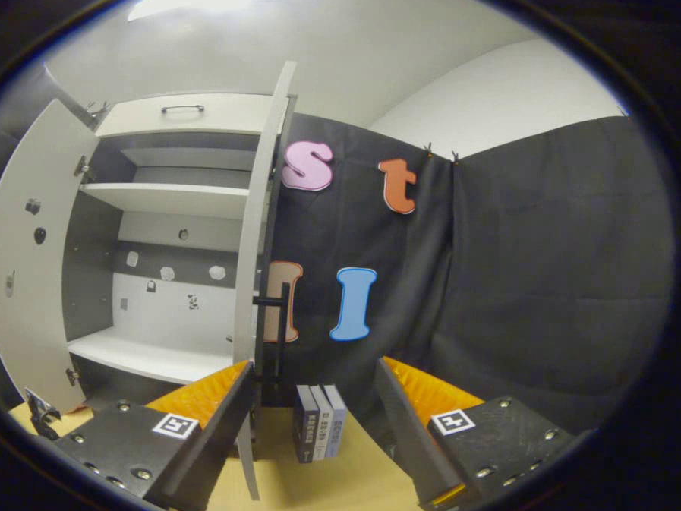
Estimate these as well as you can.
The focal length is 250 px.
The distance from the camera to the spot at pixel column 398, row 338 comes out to 89.3 centimeters.
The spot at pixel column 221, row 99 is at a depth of 42.5 centimeters.
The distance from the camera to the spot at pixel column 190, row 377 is 41.6 centimeters.
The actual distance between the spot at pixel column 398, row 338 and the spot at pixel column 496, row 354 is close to 40.0 centimeters.
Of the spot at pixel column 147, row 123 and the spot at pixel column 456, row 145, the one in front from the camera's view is the spot at pixel column 147, row 123.
